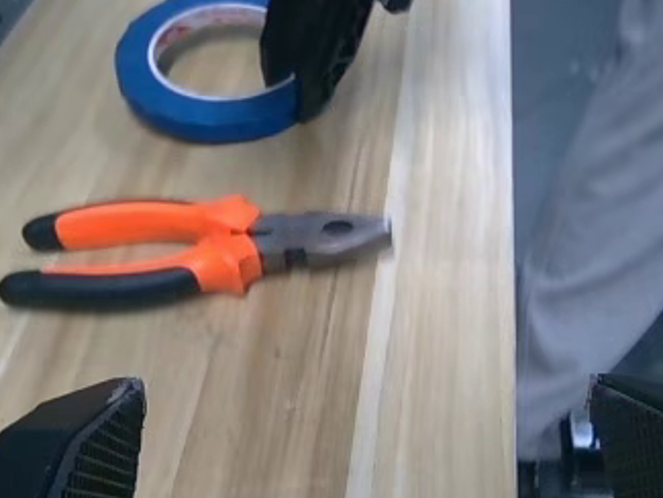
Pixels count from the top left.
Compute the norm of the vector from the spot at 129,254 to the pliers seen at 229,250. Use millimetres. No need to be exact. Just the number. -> 50
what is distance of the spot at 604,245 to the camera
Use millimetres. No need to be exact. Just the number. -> 837
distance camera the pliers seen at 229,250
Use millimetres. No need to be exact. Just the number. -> 311
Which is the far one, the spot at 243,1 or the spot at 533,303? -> spot at 533,303
